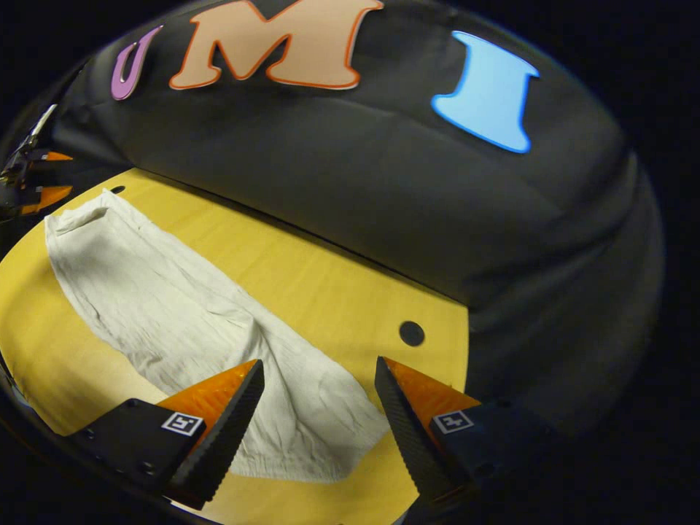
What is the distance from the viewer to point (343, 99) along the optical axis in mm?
224

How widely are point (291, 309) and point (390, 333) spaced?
160 millimetres

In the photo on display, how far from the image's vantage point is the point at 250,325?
10.49 inches

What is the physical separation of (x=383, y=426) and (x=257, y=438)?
162 mm

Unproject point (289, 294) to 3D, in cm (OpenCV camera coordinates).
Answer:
(-8.9, 5.5, 33.6)

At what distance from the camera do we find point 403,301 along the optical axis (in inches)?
15.95

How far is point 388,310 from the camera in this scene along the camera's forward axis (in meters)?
0.38

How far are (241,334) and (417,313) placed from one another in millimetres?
293

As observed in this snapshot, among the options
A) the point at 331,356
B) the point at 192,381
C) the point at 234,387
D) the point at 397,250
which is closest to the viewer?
the point at 234,387

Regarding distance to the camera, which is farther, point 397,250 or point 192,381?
point 397,250

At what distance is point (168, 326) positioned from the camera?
226 millimetres

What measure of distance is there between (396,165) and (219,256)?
31.5 cm

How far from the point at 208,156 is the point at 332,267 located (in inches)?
13.26

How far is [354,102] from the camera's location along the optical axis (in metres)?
0.22

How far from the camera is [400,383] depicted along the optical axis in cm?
10.7

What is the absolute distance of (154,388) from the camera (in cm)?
16.1

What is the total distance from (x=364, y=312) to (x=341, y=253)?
5.66 inches

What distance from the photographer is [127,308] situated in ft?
0.71

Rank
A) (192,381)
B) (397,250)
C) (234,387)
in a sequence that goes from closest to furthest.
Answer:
(234,387), (192,381), (397,250)

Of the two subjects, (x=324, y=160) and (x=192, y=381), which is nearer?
(x=192, y=381)

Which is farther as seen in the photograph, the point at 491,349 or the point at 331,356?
the point at 491,349

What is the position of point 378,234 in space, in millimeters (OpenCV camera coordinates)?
(47, -52, 377)

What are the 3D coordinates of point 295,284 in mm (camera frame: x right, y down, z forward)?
(-85, 38, 356)
